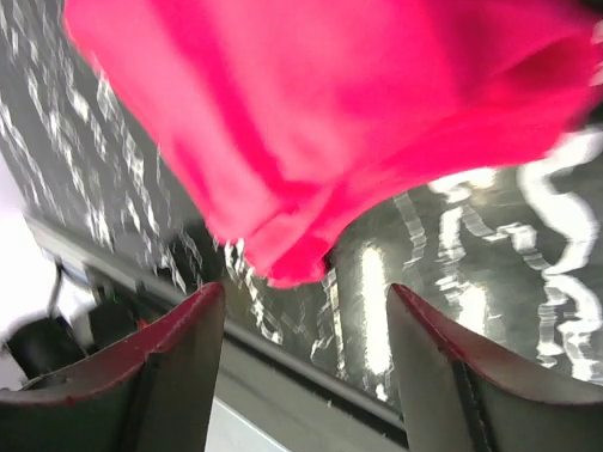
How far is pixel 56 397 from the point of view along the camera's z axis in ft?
0.205

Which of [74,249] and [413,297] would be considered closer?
[413,297]

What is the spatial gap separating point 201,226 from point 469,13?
27.3 centimetres

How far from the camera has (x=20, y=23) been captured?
41.5cm

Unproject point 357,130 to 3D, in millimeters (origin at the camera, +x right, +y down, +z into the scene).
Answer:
(22, -37, 183)

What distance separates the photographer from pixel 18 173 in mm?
661

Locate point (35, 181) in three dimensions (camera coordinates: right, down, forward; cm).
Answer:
(-35.0, -5.9, 61.9)

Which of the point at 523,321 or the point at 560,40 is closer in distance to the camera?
the point at 560,40

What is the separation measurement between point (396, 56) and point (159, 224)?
1.043 feet

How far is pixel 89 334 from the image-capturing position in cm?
52.9

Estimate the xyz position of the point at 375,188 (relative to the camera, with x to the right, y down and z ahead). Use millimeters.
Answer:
(36, -18, 227)

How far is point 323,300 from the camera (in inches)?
12.23

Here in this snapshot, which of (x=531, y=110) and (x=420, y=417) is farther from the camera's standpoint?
(x=531, y=110)

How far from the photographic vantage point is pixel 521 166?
0.179m

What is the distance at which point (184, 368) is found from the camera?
104mm

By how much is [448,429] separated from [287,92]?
14.8 cm

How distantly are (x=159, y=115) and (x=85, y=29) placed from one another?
71mm

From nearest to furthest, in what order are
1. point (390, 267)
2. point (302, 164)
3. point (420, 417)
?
point (420, 417), point (302, 164), point (390, 267)

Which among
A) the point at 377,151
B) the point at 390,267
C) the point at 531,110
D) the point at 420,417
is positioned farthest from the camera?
the point at 390,267

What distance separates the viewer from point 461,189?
7.91 inches

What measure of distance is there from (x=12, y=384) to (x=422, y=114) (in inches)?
18.82

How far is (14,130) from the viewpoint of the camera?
1.886 ft

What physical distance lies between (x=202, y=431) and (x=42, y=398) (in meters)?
0.069
